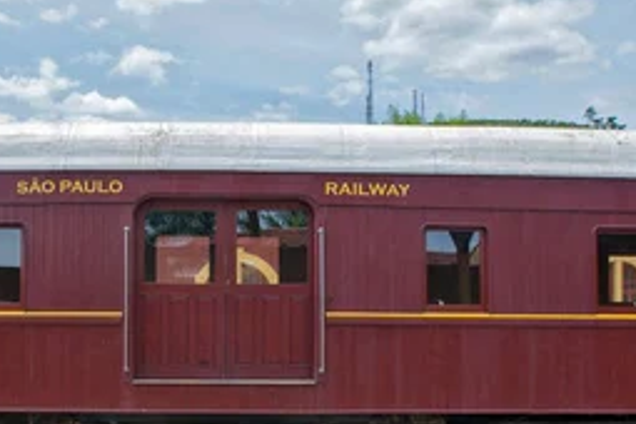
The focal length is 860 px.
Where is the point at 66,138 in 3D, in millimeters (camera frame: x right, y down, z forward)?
(-2459, -720, 8229)

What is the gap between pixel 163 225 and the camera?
8.33m

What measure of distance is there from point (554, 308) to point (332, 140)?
2690 mm

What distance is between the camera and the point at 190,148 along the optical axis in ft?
27.3

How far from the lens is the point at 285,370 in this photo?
834 cm

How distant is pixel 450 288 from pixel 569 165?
166 cm

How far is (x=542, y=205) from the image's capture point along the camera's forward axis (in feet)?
28.5

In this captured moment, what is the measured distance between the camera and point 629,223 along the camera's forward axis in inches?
349

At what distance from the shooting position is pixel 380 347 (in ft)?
27.3

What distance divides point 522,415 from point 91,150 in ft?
16.3

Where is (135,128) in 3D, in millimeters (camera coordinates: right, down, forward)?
(-1807, -823, 8434)

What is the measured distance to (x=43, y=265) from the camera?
8.01m

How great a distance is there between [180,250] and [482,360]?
3109mm

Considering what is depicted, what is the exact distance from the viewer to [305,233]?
8468mm

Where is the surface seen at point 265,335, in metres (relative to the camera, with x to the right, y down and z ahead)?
(-0.52, 1.21, 8.34)

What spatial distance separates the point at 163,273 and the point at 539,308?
12.0ft

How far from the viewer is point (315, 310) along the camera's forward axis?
27.3 feet

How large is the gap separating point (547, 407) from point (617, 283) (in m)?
1.43
